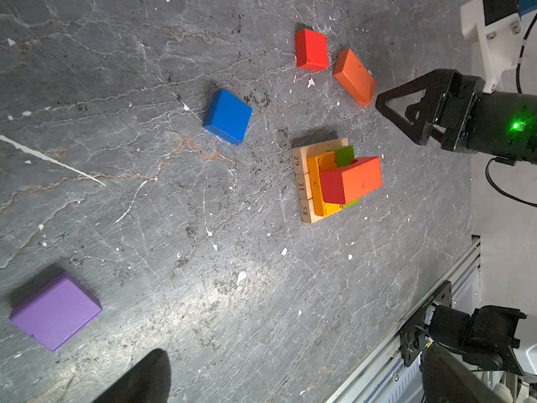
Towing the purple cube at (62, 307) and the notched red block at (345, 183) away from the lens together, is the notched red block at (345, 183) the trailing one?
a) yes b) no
b
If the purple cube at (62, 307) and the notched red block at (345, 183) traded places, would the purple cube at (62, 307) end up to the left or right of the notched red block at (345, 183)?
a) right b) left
a
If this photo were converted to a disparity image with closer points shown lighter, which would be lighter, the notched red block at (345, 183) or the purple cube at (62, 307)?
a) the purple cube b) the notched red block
a
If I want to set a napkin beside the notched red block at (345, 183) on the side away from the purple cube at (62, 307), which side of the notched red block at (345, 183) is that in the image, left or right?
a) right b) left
a
